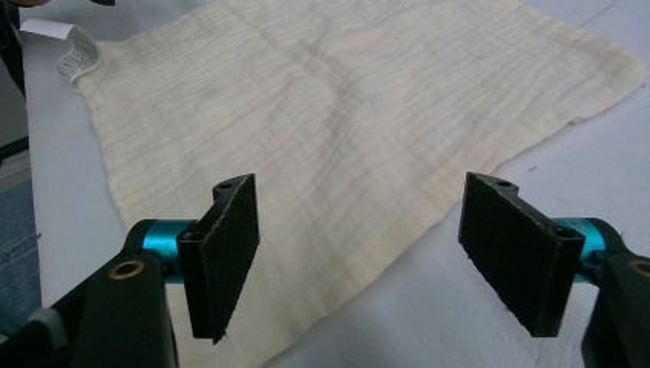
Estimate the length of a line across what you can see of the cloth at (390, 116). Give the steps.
True size ≈ 29.6 cm
Endpoints: (126, 224), (589, 35)
Size in the image = √((589 − 126)² + (224 − 35)²) = 500 px
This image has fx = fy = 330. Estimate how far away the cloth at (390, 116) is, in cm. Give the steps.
Depth = focal length × true size / size in the image = 330 × 29.6 / 500 = 19.5 cm
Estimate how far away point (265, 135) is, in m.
0.196
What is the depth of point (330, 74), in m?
0.222
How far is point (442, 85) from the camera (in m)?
0.201
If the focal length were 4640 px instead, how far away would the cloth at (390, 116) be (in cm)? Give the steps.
Depth = focal length × true size / size in the image = 4640 × 29.6 / 500 = 274.7 cm
